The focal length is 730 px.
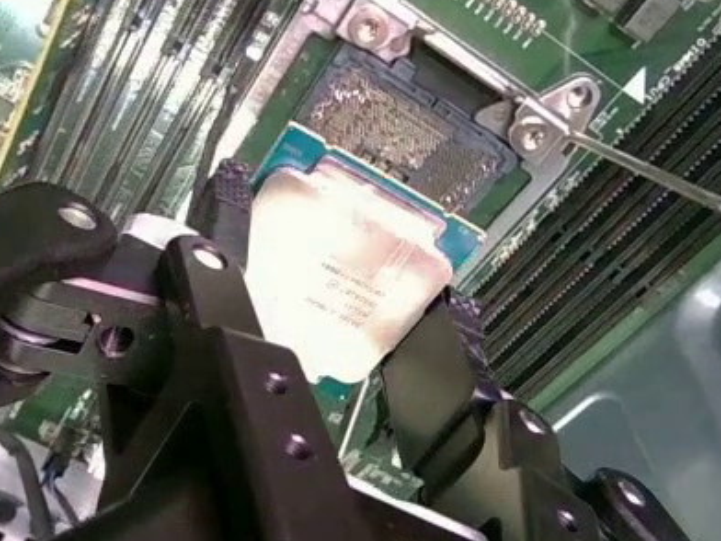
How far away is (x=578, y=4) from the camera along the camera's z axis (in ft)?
0.55

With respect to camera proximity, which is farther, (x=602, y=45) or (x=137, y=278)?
(x=602, y=45)

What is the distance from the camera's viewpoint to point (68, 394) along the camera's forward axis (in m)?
0.23

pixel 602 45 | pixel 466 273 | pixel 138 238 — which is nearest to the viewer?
pixel 138 238

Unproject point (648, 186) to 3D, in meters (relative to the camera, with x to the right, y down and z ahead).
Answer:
(0.070, -0.020, 0.190)

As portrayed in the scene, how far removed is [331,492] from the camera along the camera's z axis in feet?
0.24

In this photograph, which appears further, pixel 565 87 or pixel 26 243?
pixel 565 87

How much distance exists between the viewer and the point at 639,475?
19.3cm

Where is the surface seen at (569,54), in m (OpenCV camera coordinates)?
(0.047, -0.048, 0.174)

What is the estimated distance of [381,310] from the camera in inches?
6.00

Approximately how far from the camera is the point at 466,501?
10.9 cm

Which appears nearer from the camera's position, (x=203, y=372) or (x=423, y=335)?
(x=203, y=372)

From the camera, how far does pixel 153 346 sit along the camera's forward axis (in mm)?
104

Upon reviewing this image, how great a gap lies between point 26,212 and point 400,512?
6.3 cm

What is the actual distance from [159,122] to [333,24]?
0.157 ft

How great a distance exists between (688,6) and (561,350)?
0.311 ft

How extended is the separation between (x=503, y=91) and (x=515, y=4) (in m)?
0.02

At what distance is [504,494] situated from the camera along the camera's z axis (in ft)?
0.33

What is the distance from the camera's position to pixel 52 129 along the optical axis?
17.4 centimetres

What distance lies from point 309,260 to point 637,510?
0.07 meters

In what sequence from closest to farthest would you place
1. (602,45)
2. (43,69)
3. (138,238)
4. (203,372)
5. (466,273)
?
(203,372)
(138,238)
(43,69)
(602,45)
(466,273)

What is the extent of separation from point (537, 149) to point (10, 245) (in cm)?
12.9

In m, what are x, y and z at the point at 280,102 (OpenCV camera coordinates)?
(-0.019, -0.040, 0.177)
